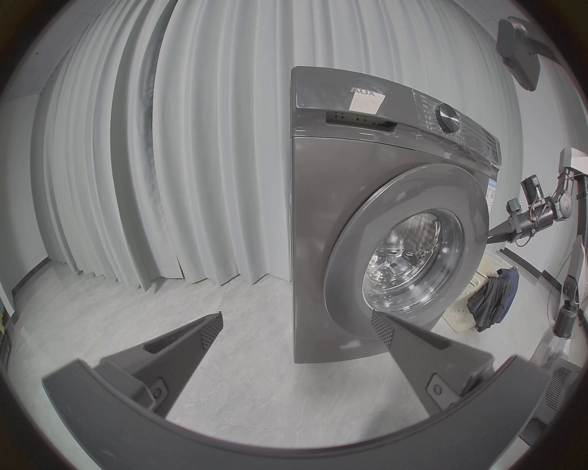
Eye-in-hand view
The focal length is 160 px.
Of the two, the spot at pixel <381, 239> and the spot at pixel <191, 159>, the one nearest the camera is the spot at pixel <381, 239>.
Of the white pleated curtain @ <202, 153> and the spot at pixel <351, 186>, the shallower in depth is the spot at pixel <351, 186>.
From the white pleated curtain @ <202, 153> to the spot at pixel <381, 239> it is 79.1 cm.
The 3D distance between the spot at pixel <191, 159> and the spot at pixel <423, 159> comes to 83.1 cm.
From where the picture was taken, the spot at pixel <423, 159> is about 22.2 cm away.
